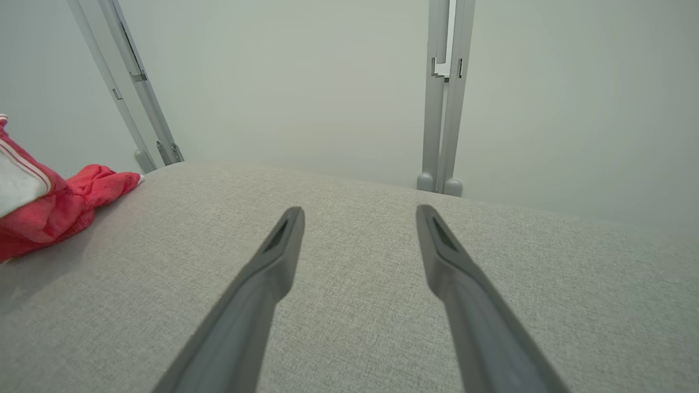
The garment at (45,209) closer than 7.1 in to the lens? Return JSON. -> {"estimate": false}
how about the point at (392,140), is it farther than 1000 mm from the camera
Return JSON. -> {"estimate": false}
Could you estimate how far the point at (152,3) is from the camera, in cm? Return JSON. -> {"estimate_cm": 80.5}
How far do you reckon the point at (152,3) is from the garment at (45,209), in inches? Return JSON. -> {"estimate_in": 30.9}
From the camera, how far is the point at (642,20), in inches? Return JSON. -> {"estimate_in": 15.3}
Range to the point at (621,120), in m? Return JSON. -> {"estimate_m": 0.462}
